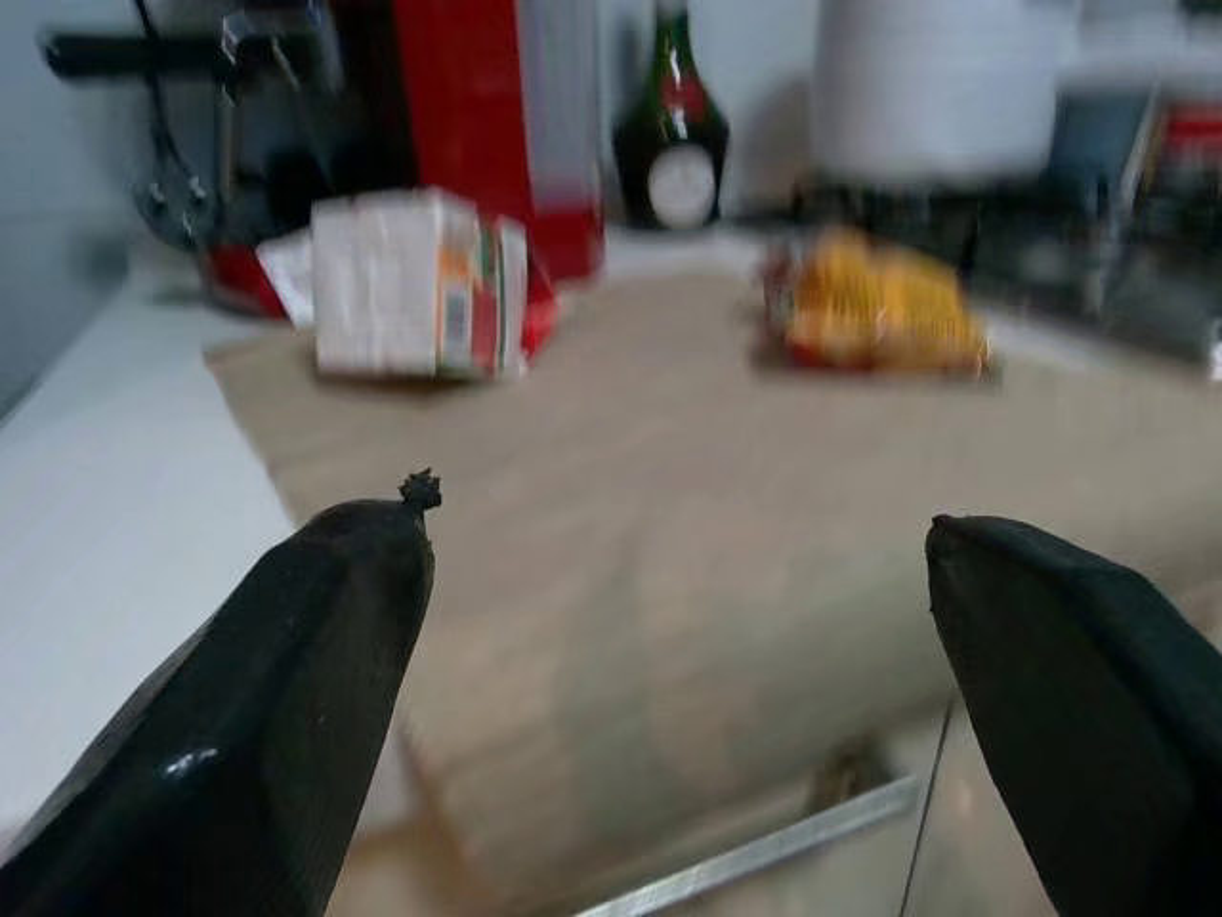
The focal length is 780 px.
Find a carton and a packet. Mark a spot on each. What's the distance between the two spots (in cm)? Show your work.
Carton: at (411, 285), depth ≈ 32.1 cm
Packet: at (879, 308), depth ≈ 32.3 cm
Difference across the image ≈ 19.3 cm
Depth difference = 32.3 − 32.1 = 0.2 cm
Distance = √(difference across the image² + depth difference²) = √(19.3² + 0.2²) = 19.3 cm
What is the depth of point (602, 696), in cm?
19.4
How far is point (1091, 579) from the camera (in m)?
0.072
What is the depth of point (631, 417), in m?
0.315
